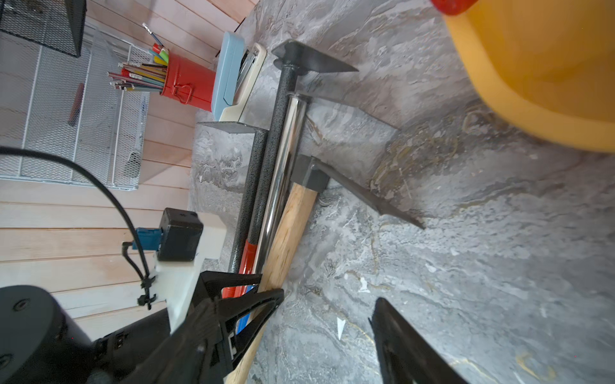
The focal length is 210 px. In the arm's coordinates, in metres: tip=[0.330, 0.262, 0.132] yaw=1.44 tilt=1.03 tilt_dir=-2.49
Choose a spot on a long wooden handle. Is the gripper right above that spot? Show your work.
Long wooden handle: pixel (298, 210)
Where the gripper would land: (408, 278)
Error right in the image ≈ -0.088 m
Error up in the image ≈ 0.054 m
Image right, in the arm's axes = (cos(yaw), sin(yaw)) = (cos(1.44), sin(1.44)) = (0.130, 0.991)
Image up, in the arm's axes = (-sin(yaw), cos(yaw)) = (-0.991, 0.130)
Move = error right × image right + error up × image up = -0.088 × (0.130, 0.991) + 0.054 × (-0.991, 0.130) = (-0.065, -0.080) m
Goal = tip + move = (0.330, 0.262) + (-0.065, -0.080) = (0.265, 0.182) m
Distance to move = √((-0.065)² + (-0.080)²) = 0.103 m
Lined up (within 0.02 m)? 0.103 ≥ 0.02, so no
